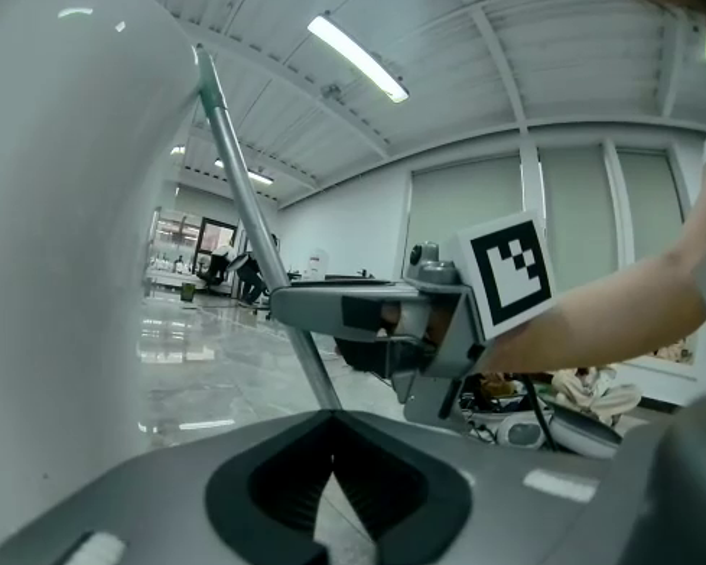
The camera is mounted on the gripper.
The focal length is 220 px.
As far as I can tell, the surface at <175, 406> is 0.44m from the camera.
Between the surface at <256, 129> and the surface at <286, 374>, the more distant from the lens is the surface at <256, 129>.
Between the surface at <169, 437> and the surface at <250, 347>, the greater distance from the camera belongs to the surface at <250, 347>.
